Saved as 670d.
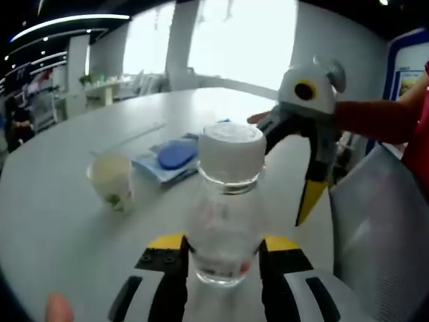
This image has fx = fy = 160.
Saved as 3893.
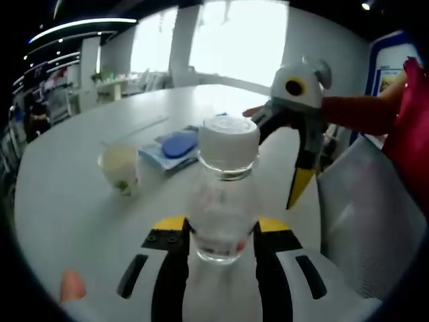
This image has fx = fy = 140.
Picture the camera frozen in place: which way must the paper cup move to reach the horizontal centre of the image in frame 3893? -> Right.
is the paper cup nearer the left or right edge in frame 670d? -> Left.
